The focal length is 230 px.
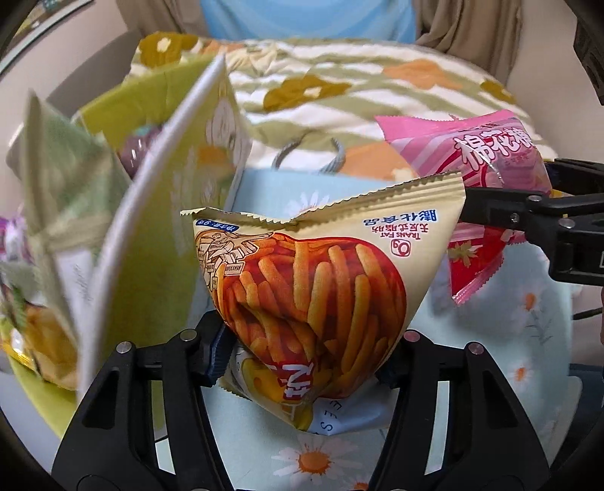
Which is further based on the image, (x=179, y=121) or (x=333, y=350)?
(x=179, y=121)

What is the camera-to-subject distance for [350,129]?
1.656ft

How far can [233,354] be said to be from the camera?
0.085 m

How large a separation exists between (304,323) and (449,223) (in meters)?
0.061

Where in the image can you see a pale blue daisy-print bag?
(529, 340)

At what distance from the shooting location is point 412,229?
75 millimetres

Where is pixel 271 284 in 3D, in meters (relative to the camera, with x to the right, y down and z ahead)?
(-0.010, 0.015, 0.073)

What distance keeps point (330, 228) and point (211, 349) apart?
2.52 inches

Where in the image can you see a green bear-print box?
[170, 212]

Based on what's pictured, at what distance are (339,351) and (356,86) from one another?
0.709m

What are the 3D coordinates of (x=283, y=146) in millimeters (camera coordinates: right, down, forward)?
(-46, -208, 512)

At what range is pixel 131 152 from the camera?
0.521 ft

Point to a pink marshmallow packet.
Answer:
(491, 151)

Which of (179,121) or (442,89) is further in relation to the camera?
(442,89)

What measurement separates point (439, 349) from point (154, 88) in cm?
31.4

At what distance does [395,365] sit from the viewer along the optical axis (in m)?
0.071

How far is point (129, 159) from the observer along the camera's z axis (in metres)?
0.158

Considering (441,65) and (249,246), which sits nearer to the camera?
(249,246)

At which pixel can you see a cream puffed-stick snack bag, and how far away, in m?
[313, 287], 0.071 m

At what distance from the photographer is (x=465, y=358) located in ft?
0.207

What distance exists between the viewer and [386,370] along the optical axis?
0.233 ft
